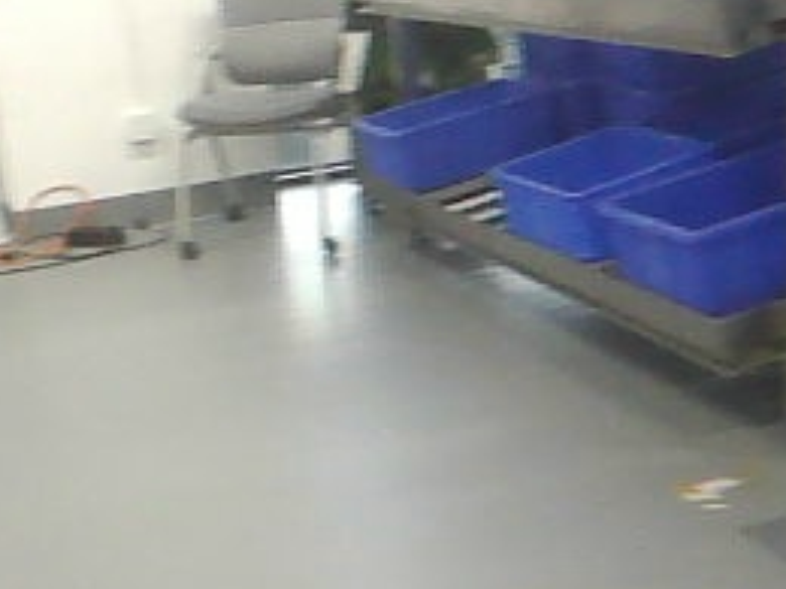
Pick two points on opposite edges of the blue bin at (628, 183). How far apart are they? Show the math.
Real size ≈ 43.1 cm
Edge pixels: (508, 227), (704, 156)
Apparent size = √((704 - 508)² + (227 - 156)²) = 208 px
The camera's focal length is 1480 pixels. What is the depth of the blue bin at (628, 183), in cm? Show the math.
Distance from the camera = focal length × real size / apparent size = 1480 × 43.1 / 208 = 306.7 cm
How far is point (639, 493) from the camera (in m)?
2.396
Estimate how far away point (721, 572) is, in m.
2.107
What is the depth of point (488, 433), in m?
2.721
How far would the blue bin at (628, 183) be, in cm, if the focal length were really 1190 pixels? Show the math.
Distance from the camera = focal length × real size / apparent size = 1190 × 43.1 / 208 = 246.6 cm
